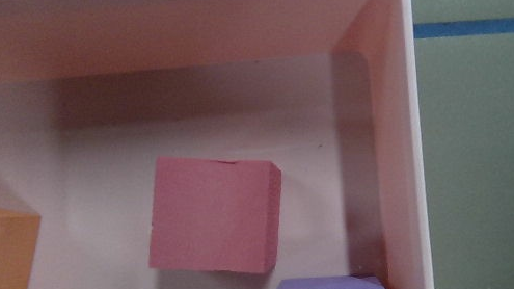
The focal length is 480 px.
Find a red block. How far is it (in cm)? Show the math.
Pixel: (216, 207)
Opposite edges: (213, 270), (218, 162)
Apparent size = √((218 - 213)² + (270 - 162)²) = 108 px
Actual size ≈ 5.8 cm
Depth = focal length · actual size / apparent size = 480 · 5.8 / 108 = 25.8 cm
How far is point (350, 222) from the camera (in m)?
0.320
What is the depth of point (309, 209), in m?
0.321
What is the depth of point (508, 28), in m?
0.327
